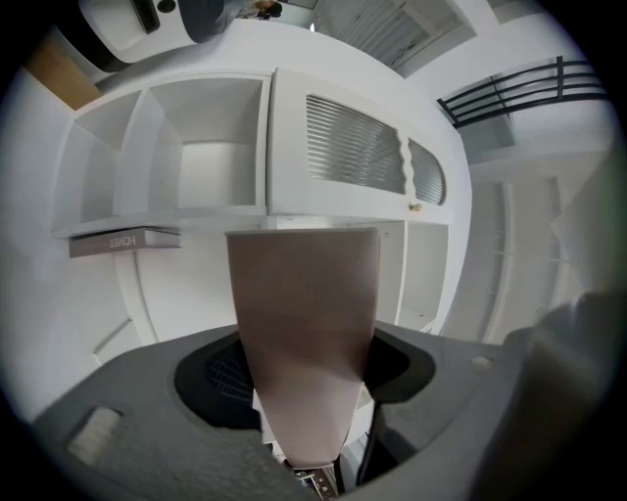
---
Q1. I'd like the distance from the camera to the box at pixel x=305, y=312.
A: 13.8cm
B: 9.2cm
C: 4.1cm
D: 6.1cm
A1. D: 6.1cm

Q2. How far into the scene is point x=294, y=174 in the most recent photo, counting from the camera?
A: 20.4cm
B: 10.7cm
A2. A: 20.4cm

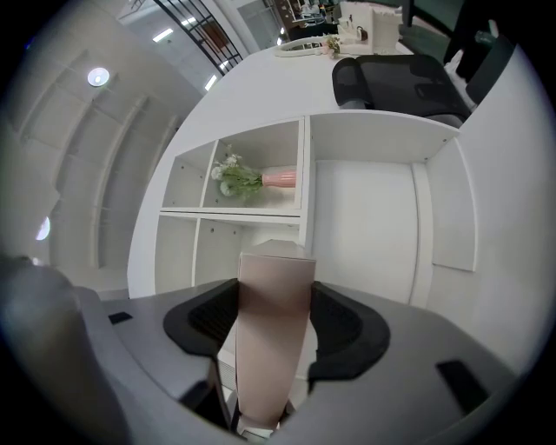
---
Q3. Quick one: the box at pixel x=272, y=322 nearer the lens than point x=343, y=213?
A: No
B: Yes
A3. B: Yes

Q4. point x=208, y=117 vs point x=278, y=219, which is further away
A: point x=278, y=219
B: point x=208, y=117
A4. B: point x=208, y=117

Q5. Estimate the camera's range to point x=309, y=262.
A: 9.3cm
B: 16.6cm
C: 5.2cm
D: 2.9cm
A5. A: 9.3cm

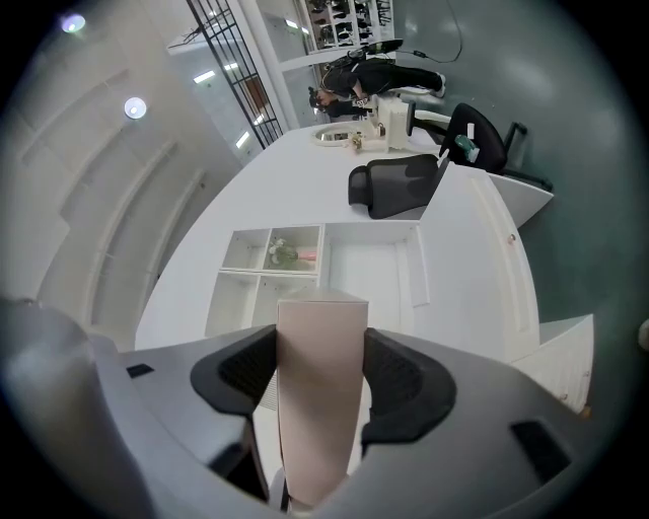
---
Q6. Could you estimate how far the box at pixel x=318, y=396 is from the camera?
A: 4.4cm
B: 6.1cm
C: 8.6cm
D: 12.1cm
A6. C: 8.6cm

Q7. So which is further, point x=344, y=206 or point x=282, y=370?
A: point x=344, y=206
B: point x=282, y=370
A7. A: point x=344, y=206

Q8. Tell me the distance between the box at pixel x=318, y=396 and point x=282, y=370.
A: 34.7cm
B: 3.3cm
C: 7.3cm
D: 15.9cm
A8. B: 3.3cm

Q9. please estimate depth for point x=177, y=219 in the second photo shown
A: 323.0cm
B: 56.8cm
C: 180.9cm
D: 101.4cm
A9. B: 56.8cm

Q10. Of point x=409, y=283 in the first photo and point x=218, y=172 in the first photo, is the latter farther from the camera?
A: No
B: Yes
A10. A: No

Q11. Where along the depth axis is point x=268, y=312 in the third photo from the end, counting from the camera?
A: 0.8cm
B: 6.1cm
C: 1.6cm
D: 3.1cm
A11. B: 6.1cm

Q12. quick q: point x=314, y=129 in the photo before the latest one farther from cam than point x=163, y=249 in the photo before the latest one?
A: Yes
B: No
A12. B: No

